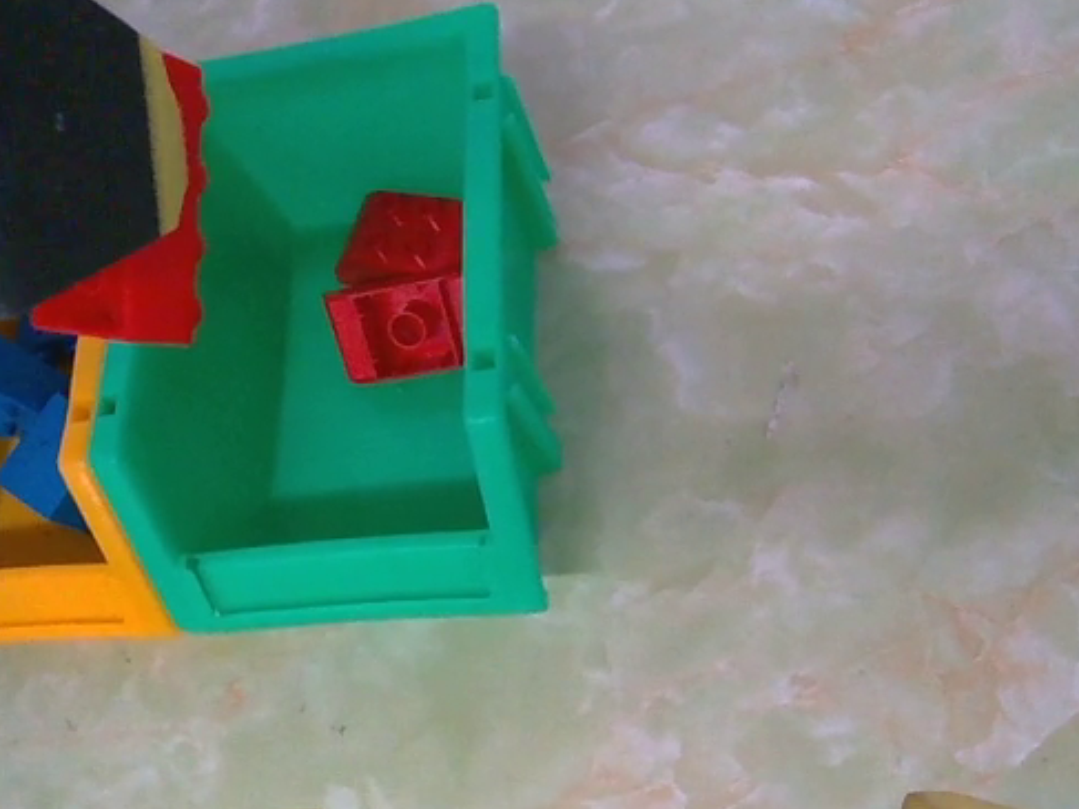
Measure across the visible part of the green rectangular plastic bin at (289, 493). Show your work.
Physical size ≈ 18.3 cm
Edge pixels: (317, 44), (329, 622)
Size in pixels = sqrt((329 - 317)^2 + (622 - 44)^2) = 578 px
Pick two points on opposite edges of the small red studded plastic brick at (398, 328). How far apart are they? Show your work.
Physical size ≈ 3.1 cm
Edge pixels: (392, 286), (406, 378)
Size in pixels = sqrt((406 - 392)^2 + (378 - 286)^2) = 93 px
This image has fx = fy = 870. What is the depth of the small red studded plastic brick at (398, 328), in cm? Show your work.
Distance = focal length * physical size / size in pixels = 870 * 3.1 / 93 = 29.0 cm
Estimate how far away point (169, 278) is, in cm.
18.9
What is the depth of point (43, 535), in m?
0.33
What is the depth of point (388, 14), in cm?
38.1
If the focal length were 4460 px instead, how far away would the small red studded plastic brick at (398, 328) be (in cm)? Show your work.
Distance = focal length * physical size / size in pixels = 4460 * 3.1 / 93 = 148.7 cm
